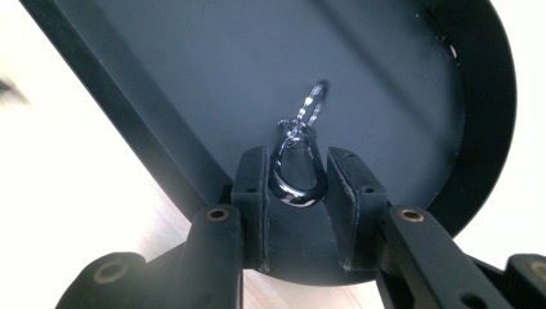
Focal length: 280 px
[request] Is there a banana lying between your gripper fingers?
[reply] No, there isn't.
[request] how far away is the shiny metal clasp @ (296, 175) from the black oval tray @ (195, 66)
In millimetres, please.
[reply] 76
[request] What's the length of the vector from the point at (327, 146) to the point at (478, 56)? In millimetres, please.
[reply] 81
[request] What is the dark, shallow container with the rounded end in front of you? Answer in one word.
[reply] Tray
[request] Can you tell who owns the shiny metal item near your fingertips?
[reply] No, I can't tell who owns it from the photo.
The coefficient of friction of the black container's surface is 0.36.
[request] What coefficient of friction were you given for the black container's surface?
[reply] The coefficient of friction given for the black container's surface is 0.36.
